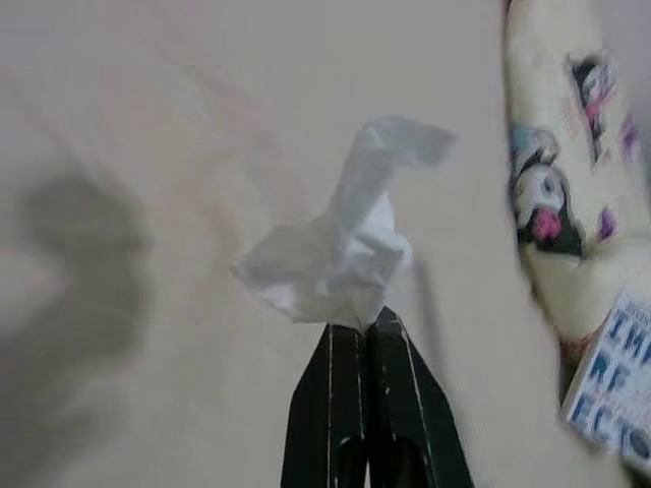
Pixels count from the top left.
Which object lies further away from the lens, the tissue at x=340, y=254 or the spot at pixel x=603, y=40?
The spot at pixel x=603, y=40, it's more distant.

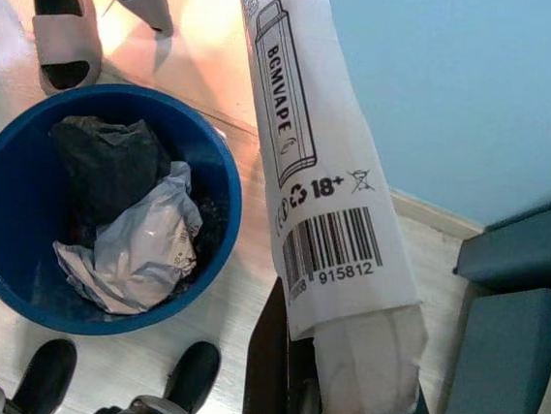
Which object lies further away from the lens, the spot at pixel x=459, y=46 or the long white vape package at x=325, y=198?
The spot at pixel x=459, y=46, it's more distant.

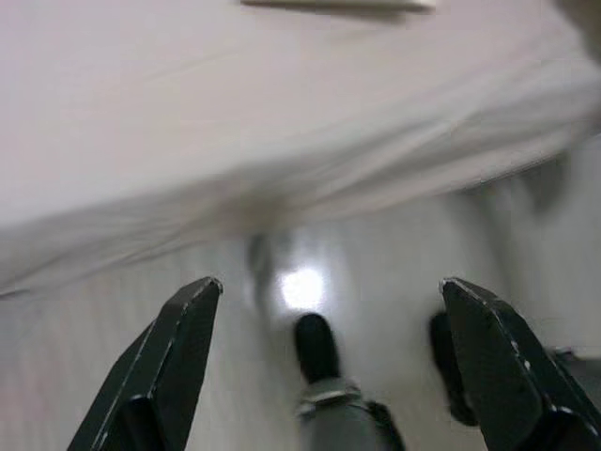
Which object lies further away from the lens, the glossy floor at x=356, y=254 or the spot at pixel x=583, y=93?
The glossy floor at x=356, y=254, it's more distant.

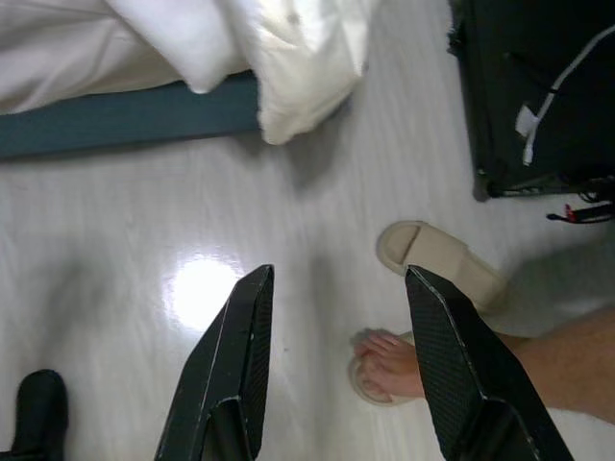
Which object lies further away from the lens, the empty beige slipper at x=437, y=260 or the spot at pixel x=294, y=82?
The empty beige slipper at x=437, y=260, it's more distant.

